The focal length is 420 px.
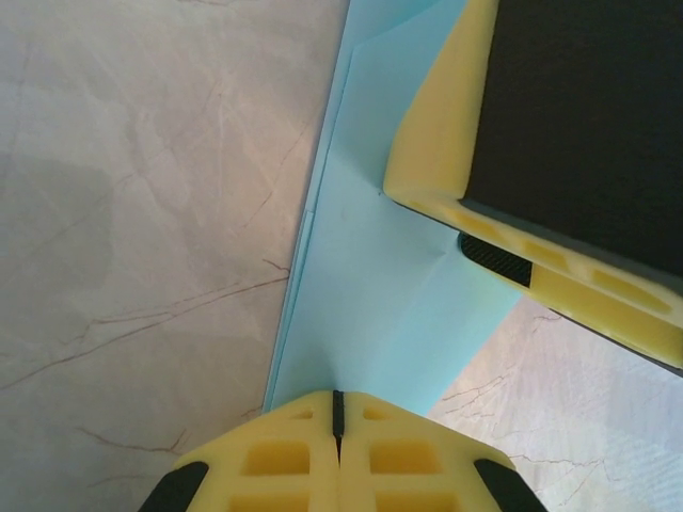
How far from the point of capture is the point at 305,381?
0.092 meters

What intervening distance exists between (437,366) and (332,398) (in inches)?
1.77

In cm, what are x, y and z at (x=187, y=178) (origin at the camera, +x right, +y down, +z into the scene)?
(-2.6, -1.4, 7.5)

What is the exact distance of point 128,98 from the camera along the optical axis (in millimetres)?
68

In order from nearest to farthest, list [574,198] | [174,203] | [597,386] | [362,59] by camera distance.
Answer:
[574,198] → [174,203] → [362,59] → [597,386]

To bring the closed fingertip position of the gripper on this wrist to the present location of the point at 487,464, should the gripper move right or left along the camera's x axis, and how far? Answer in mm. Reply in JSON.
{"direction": "right", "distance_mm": 21}

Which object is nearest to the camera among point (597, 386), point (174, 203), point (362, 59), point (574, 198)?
point (574, 198)

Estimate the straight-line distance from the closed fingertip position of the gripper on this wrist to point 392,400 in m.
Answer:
0.021

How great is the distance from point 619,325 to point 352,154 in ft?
0.250

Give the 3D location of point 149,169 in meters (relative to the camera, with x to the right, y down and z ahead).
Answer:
(-0.031, -0.015, 0.071)

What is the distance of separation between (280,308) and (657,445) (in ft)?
0.905

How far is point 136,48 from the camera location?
68 mm

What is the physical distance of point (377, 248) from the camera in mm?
103

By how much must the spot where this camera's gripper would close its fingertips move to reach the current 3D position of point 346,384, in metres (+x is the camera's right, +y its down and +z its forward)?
(0.002, -0.005, 0.007)

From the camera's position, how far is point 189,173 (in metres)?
0.075

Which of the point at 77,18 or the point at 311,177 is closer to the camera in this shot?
the point at 77,18

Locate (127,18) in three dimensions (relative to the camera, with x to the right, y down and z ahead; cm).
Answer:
(-3.4, -3.9, 6.7)

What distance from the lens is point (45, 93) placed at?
0.061 metres

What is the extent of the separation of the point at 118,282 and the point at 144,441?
1.11 inches

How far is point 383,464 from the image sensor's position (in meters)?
0.070

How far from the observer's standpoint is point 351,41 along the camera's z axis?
95 mm

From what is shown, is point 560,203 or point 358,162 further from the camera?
point 358,162

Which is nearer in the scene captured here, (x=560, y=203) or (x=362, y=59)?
(x=560, y=203)

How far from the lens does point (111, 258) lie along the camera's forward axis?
0.223 ft

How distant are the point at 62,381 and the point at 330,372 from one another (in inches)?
2.07

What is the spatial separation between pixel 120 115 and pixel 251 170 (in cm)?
2.4

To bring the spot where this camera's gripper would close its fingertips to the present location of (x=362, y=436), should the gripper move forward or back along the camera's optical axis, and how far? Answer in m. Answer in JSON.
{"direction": "back", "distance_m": 0.023}
